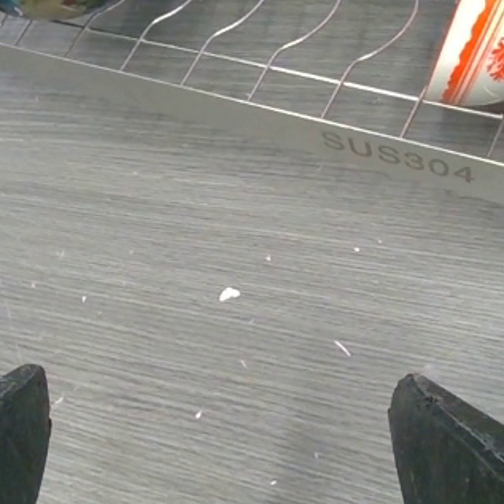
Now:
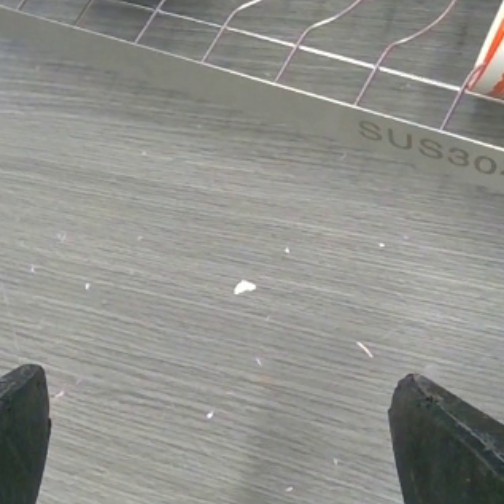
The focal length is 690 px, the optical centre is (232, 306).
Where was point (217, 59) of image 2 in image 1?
[200, 83]
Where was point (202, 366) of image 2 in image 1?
[191, 369]
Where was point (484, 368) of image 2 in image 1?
[455, 361]
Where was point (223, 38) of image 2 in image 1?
[204, 63]
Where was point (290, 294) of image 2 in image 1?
[271, 299]
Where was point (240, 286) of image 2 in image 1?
[225, 293]
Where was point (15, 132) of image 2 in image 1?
[16, 159]
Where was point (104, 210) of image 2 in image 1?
[98, 227]
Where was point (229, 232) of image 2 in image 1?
[214, 243]
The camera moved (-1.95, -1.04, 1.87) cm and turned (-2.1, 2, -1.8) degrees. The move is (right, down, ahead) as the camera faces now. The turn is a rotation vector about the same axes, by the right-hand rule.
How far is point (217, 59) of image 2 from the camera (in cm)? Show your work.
Match in image 1: (200, 83)
Lens distortion: small
With the camera's turn undone = (200, 83) rotated by (2.1, -2, 1.8) degrees = (183, 53)
Disparity in x = 183 - 217 = -34 px
Pixels from centre = 183 - 232 = -49 px
Depth = (focal length × move right - pixels from centre × move ahead) / disparity = (690 × (-1.95) - (-49) × 1.87) / (-34) = (-1345.5 - (-91.63)) / (-34) = -1253.87 / (-34) = 36.9 cm
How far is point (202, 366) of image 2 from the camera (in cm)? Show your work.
Match in image 1: (191, 369)
Lens distortion: small
With the camera's turn undone = (191, 369) rotated by (2.1, -2, 1.8) degrees = (165, 342)
Disparity in x = 165 - 202 = -37 px
Pixels from centre = 165 - 232 = -67 px
Depth = (focal length × move right - pixels from centre × move ahead) / disparity = (690 × (-1.95) - (-67) × 1.87) / (-37) = (-1345.5 - (-125.29)) / (-37) = -1220.21 / (-37) = 33.0 cm
